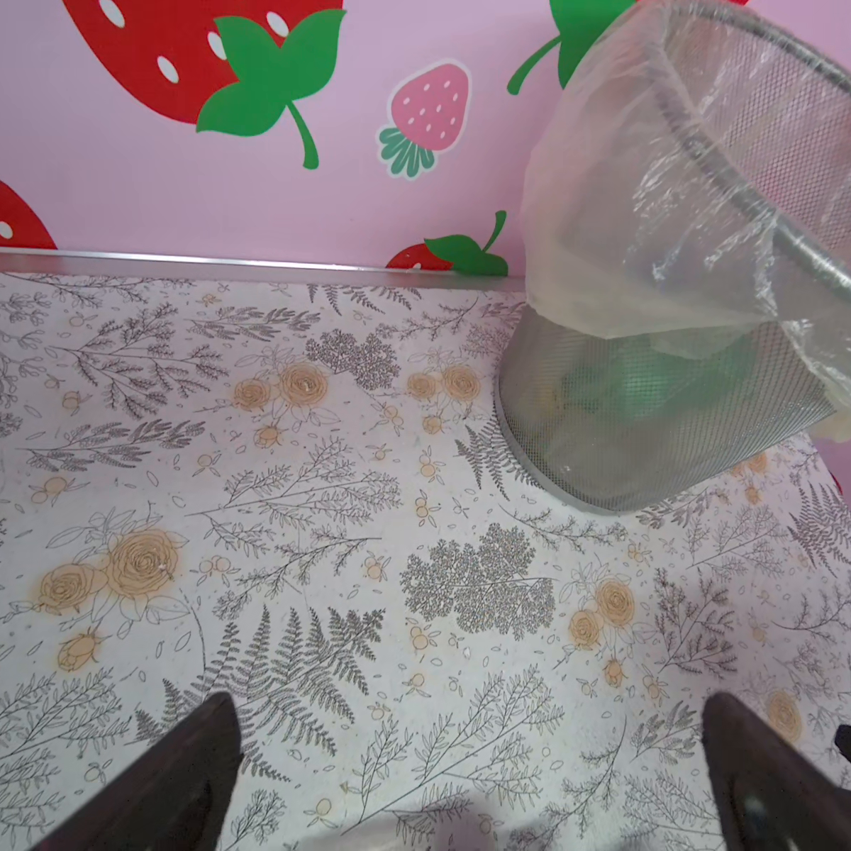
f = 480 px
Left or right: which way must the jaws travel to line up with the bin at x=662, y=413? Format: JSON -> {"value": "right"}
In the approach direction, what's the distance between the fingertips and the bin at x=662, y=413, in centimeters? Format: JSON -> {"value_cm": 23.7}
